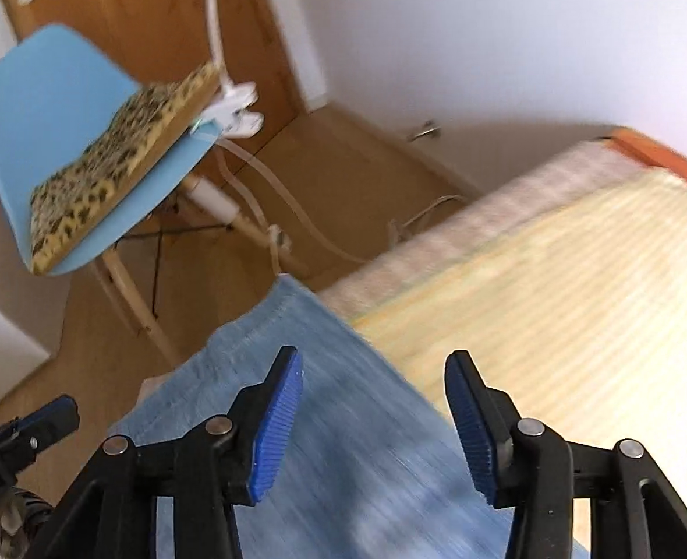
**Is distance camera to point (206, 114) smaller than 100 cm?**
Yep

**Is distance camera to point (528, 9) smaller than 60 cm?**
Yep

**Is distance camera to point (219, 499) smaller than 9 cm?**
Yep

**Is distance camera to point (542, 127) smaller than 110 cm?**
Yep

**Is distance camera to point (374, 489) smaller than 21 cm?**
Yep

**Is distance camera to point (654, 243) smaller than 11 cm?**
Nope

